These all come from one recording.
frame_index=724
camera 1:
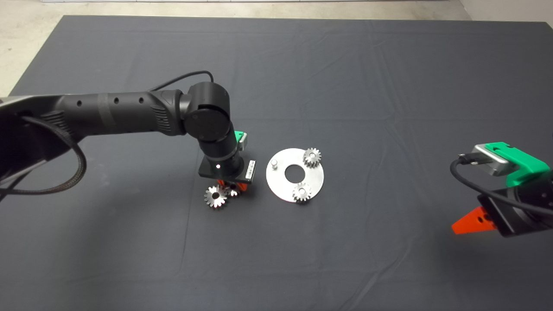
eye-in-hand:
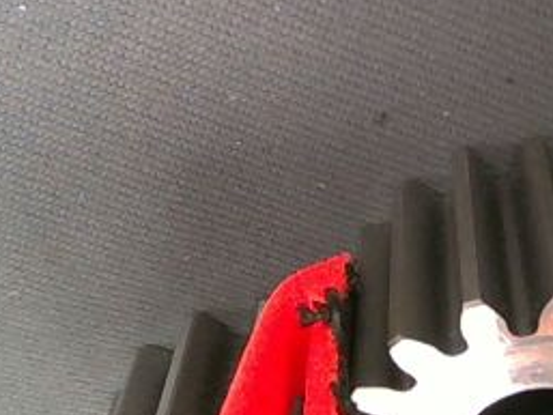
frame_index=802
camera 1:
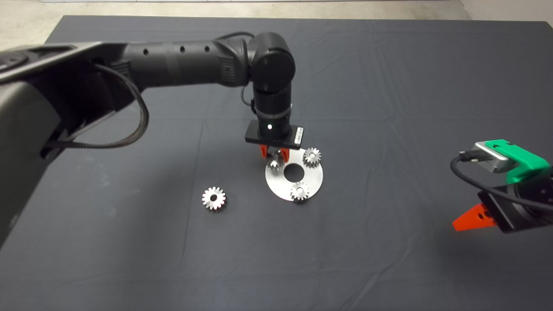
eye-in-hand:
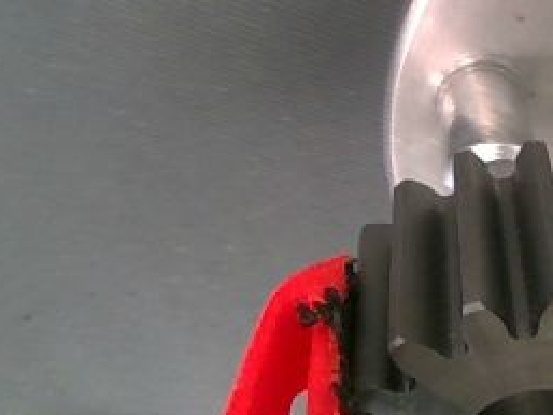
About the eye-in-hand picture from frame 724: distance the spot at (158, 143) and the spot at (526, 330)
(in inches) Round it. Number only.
2

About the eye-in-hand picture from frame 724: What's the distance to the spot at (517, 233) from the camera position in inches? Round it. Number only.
3

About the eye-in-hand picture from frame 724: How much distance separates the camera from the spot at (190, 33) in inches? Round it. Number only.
4

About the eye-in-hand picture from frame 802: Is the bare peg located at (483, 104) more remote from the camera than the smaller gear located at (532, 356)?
yep

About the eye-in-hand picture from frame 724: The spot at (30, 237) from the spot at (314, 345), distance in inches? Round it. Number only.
2

